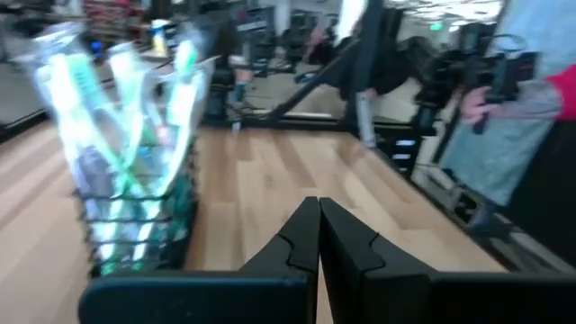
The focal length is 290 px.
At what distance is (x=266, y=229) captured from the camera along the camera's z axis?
33.0cm

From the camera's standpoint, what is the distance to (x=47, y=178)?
0.362 metres

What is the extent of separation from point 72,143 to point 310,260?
9.02 inches

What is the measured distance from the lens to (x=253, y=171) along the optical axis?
0.444 m

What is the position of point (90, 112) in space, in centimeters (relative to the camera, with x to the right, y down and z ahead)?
(-14.7, -3.9, 21.3)

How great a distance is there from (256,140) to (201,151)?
109 millimetres

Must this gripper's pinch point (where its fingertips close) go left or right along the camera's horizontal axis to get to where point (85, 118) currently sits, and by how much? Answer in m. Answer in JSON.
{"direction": "left", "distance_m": 0.160}

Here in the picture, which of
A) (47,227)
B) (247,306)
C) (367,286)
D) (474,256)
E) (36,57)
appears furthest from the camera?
(474,256)

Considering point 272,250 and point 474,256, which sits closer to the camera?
point 272,250

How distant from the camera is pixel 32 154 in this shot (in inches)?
16.04

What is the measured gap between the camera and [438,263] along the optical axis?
31.8 centimetres

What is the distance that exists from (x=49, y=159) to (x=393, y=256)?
1.609ft

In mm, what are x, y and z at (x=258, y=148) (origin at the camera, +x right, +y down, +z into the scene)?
(-55, -30, 521)

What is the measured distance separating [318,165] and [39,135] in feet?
1.479

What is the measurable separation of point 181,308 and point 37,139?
556 mm

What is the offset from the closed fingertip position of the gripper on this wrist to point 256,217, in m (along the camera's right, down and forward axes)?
(-0.050, 0.044, 0.238)

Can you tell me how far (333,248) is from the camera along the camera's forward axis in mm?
80

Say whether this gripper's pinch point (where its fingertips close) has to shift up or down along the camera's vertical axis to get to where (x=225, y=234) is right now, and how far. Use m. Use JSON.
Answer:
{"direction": "down", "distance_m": 0.057}

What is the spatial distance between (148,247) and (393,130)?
2.278 feet

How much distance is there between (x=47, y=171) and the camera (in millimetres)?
375

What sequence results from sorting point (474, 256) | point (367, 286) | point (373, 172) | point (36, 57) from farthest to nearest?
point (373, 172), point (474, 256), point (36, 57), point (367, 286)

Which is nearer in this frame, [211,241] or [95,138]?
[95,138]

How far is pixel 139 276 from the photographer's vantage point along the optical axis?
1.42 inches

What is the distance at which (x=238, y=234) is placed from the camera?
31.9cm

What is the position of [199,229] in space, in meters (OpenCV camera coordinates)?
(-0.099, 0.071, 0.318)

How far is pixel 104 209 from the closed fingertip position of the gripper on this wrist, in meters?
0.216

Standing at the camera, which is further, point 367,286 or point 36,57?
point 36,57
